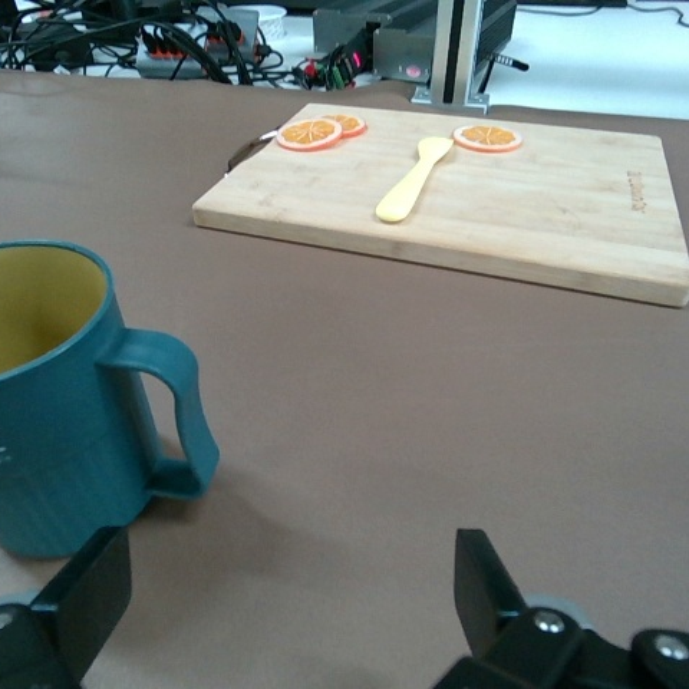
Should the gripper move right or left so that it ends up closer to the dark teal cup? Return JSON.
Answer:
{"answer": "left"}
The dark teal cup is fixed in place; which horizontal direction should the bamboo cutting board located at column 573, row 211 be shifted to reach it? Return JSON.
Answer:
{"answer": "left"}
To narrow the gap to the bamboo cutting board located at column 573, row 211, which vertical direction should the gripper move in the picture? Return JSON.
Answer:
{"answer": "up"}
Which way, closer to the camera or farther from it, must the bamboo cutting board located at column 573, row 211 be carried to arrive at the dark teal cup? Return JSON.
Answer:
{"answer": "closer"}
